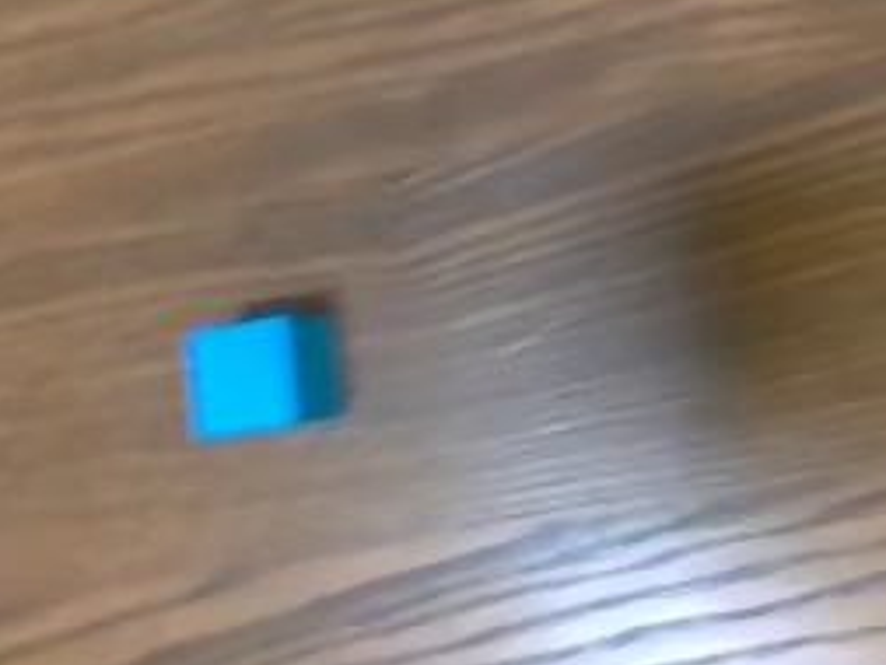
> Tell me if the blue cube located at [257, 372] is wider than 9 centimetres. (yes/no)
no
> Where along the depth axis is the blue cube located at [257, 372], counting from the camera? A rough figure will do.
Its depth is about 26 centimetres.
